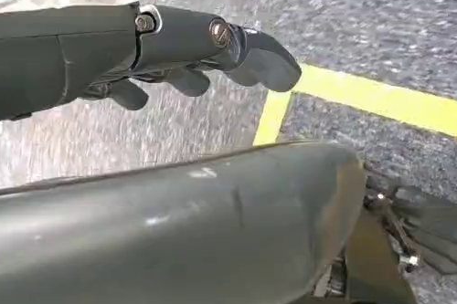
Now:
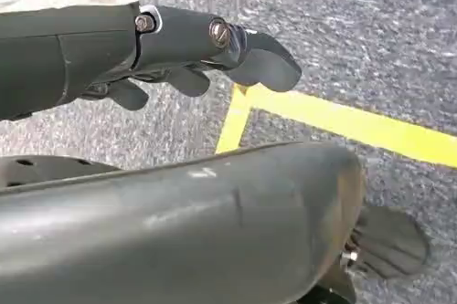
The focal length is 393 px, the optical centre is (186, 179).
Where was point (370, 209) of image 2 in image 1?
[426, 199]
